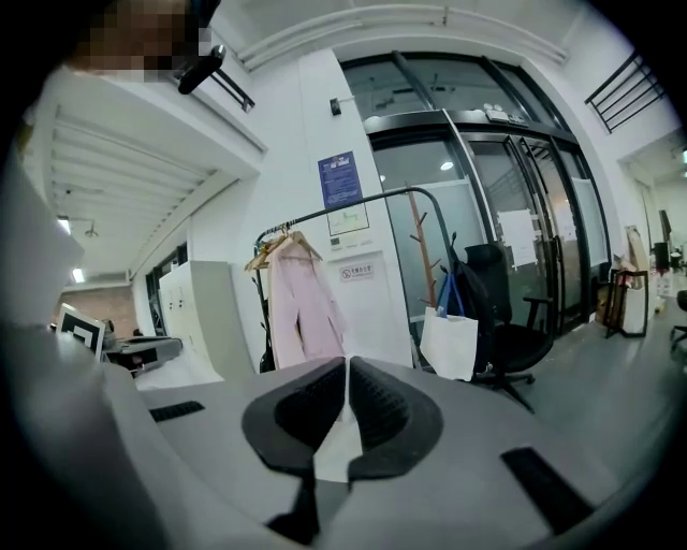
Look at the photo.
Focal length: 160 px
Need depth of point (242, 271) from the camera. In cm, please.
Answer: 142 centimeters
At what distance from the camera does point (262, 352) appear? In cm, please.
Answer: 143 centimeters
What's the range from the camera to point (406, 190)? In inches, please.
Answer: 28 inches
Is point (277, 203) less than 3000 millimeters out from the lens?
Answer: yes
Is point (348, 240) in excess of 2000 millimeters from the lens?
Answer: no
